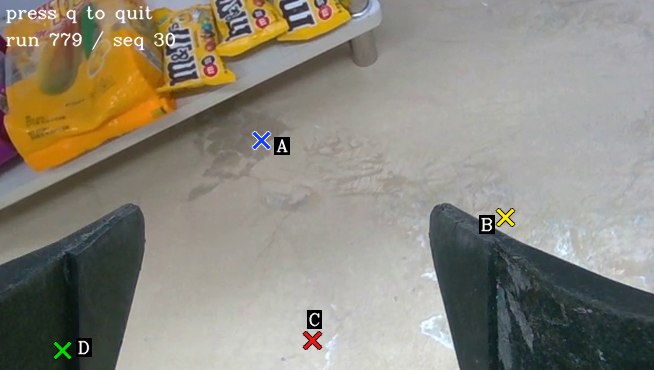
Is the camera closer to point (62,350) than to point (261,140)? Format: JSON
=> {"result": true}
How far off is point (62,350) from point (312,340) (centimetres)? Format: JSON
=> {"result_cm": 28.0}
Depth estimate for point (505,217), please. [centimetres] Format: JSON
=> {"result_cm": 37.1}
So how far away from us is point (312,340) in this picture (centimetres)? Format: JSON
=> {"result_cm": 35.9}
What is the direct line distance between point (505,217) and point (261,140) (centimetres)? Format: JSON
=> {"result_cm": 22.5}
